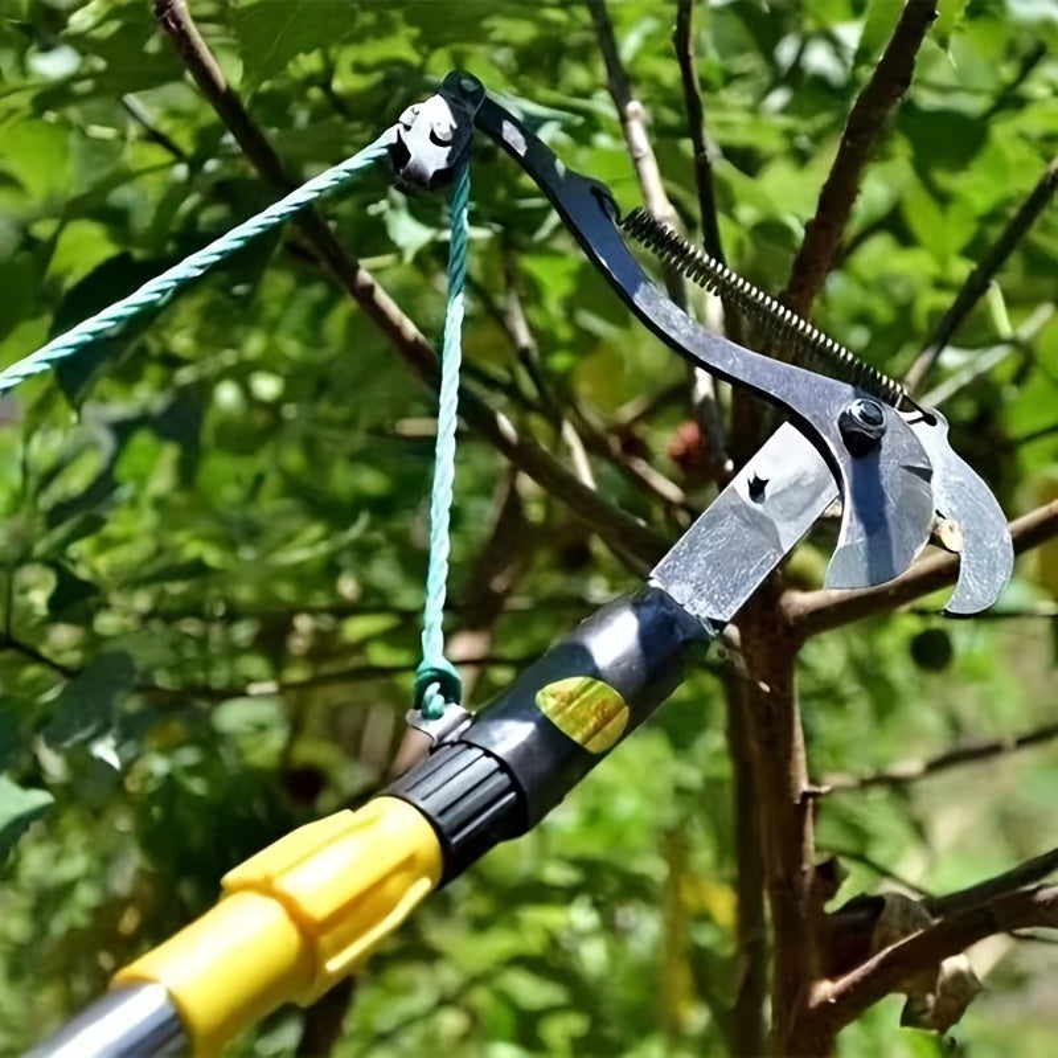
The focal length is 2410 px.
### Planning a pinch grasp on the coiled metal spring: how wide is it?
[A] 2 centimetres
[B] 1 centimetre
[B] 1 centimetre

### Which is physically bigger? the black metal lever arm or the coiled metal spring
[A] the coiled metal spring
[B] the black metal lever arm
[B] the black metal lever arm

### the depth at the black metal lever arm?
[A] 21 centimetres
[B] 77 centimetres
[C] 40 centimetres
[B] 77 centimetres

